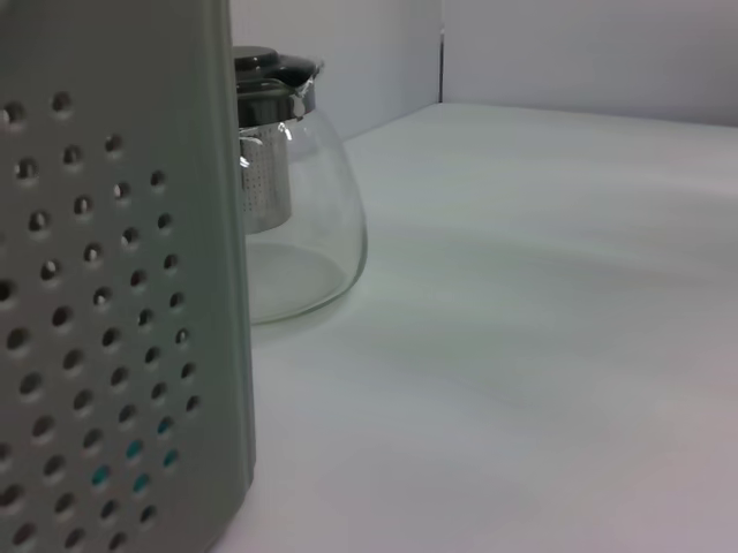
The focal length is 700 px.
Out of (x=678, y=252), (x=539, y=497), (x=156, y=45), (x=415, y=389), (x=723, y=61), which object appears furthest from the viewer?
(x=723, y=61)

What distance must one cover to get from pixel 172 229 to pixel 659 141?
0.580 meters

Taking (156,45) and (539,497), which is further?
(539,497)

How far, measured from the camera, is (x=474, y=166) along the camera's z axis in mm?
589

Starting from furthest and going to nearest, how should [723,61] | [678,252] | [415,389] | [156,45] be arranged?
[723,61], [678,252], [415,389], [156,45]

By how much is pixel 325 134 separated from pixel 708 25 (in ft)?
1.679

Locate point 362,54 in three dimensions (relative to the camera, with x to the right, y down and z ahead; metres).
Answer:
(0.001, -0.217, 0.674)

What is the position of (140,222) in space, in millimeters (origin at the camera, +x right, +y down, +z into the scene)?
(-49, -13, 157)

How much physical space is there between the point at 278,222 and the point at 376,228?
0.141m

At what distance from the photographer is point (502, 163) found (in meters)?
0.597

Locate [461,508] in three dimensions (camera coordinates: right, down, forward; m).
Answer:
(0.033, 0.075, 0.233)

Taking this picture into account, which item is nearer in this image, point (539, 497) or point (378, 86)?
point (539, 497)

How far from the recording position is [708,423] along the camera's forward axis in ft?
0.890

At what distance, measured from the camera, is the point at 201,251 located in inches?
6.96

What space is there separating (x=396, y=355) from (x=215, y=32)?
18.7 cm

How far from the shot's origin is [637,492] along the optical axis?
0.239 m

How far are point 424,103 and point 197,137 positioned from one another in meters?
0.663

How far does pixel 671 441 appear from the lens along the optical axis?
0.860 ft

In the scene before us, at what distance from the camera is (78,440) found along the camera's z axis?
0.154 metres

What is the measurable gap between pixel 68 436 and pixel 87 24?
8.5 centimetres

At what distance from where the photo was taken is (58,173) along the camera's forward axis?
136 mm

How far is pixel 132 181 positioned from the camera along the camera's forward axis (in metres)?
0.152
